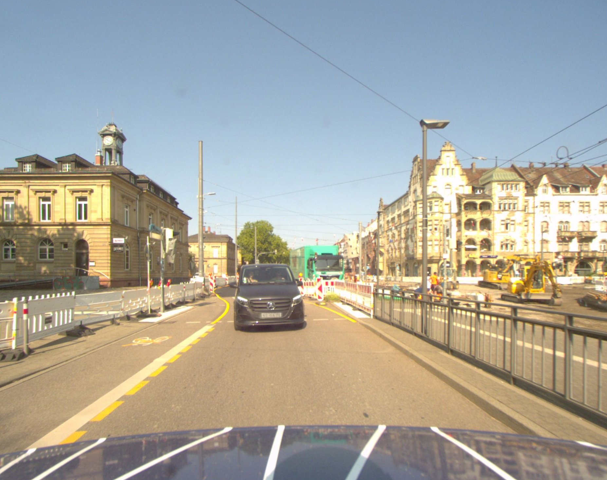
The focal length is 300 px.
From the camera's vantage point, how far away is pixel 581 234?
5750 cm

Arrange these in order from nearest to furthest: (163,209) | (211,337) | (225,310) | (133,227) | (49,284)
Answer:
(211,337) → (225,310) → (49,284) → (133,227) → (163,209)

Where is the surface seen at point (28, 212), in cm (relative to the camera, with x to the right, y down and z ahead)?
(-2474, -246, 2543)

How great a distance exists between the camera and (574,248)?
5804cm

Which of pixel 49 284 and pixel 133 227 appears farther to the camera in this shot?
pixel 133 227

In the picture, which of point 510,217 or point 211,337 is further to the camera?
point 510,217

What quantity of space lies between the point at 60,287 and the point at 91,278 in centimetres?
286

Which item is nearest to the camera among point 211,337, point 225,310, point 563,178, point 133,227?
point 211,337

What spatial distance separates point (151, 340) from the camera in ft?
23.2

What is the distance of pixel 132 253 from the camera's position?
95.4ft

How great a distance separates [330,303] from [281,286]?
6313mm

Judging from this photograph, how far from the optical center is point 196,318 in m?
10.7

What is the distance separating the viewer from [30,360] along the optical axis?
538cm

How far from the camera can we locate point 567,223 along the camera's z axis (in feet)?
193

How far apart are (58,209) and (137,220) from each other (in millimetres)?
6765

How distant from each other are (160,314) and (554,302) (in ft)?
69.3

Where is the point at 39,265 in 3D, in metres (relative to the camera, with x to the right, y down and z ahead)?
(-23.75, 2.25, 24.92)

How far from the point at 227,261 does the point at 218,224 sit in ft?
158

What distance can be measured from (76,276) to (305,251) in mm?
21043

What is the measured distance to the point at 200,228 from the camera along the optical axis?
2652cm

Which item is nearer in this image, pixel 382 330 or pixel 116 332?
pixel 382 330

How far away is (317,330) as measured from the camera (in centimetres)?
811

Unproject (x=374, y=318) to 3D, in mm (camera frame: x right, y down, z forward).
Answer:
(2150, 2457, 9192)
